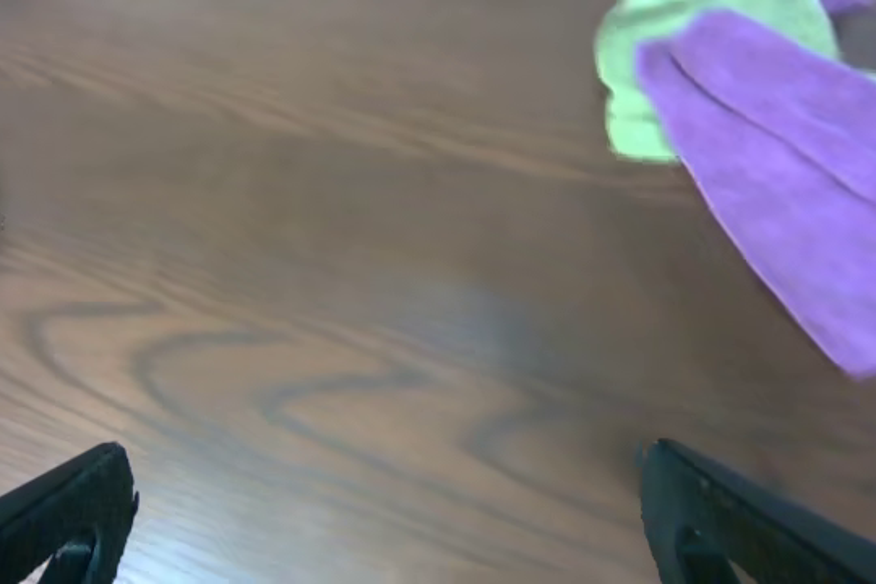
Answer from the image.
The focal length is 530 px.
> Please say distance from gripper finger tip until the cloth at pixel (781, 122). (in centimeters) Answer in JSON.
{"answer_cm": 43.8}
